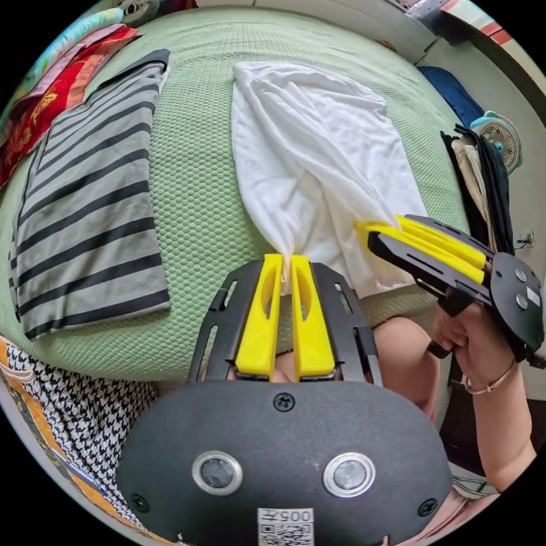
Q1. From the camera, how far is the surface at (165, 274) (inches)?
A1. 6.5 inches.

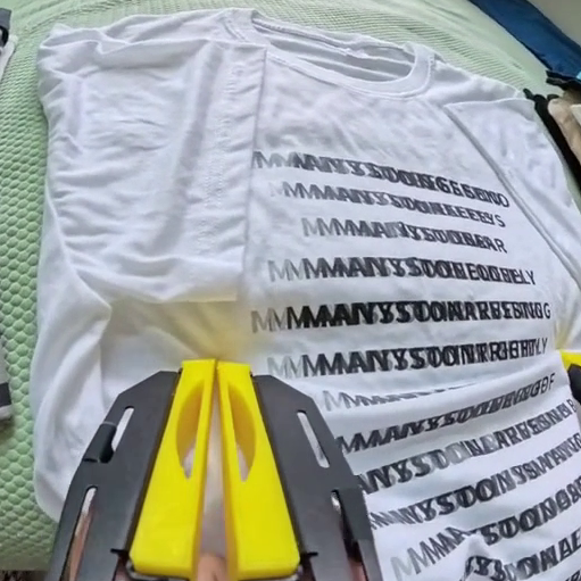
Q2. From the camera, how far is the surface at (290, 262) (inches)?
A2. 7.1 inches.

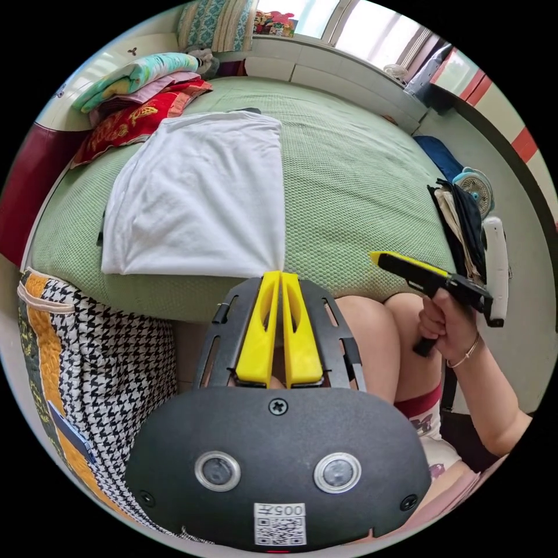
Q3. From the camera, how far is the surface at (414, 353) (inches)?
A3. 7.7 inches.

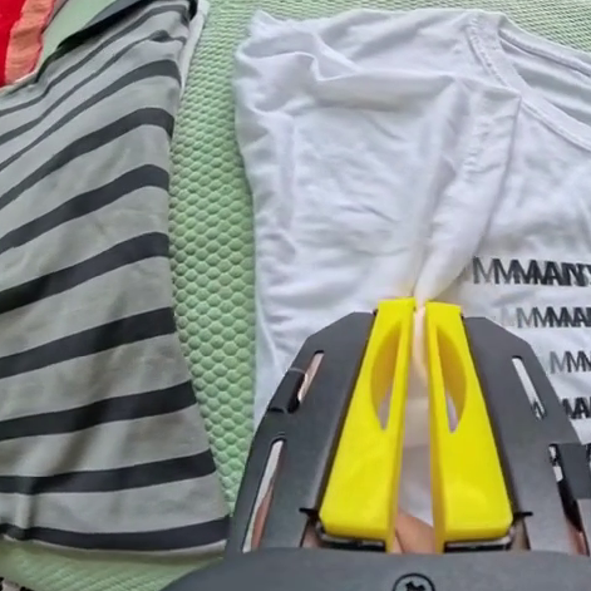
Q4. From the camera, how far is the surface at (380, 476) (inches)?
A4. 2.6 inches.

